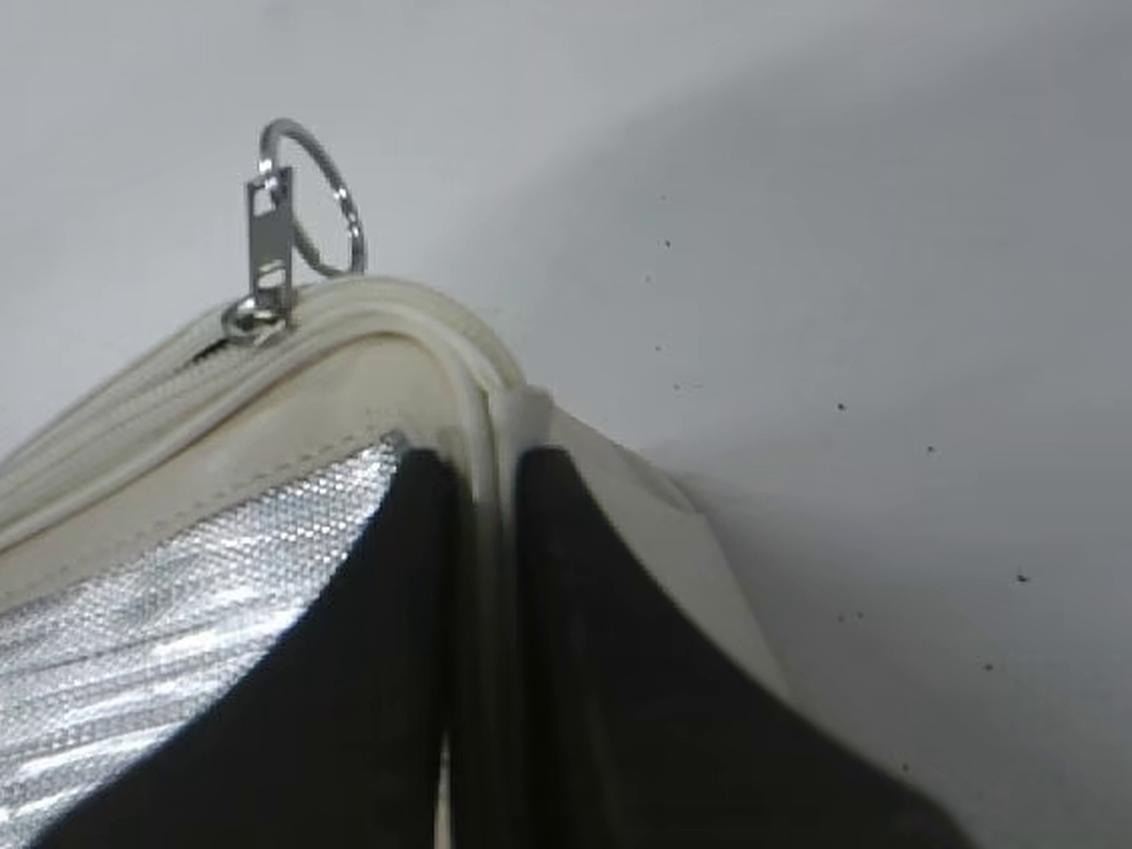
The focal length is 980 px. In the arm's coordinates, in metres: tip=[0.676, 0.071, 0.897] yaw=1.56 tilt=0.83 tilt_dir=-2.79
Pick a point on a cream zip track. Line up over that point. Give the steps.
Cream zip track: pixel (194, 381)
Spot straight below the gripper: (678, 603)
Gap right in the picture ≈ -0.038 m
Gap up in the picture ≈ 0.022 m
Picture right, in the arm's axes = (cos(yaw), sin(yaw)) = (cos(1.56), sin(1.56)) = (0.011, 1.000)
Picture up, in the arm's axes = (-sin(yaw), cos(yaw)) = (-1.000, 0.011)
Move = gap right * picture right + gap up * picture up = -0.038 * (0.011, 1.000) + 0.022 * (-1.000, 0.011) = (-0.022, -0.038) m
Target = tip + move = (0.676, 0.071) + (-0.022, -0.038) = (0.654, 0.033) m
Distance to move = sqrt((-0.022)^2 + (-0.038)^2) = 0.044 m
Lined up before the move (within 0.02 m)? 0.044 >= 0.02, so no
